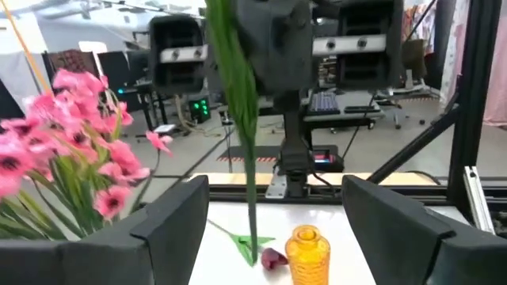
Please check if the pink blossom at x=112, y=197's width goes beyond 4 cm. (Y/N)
N
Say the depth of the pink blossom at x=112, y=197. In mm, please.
211 mm
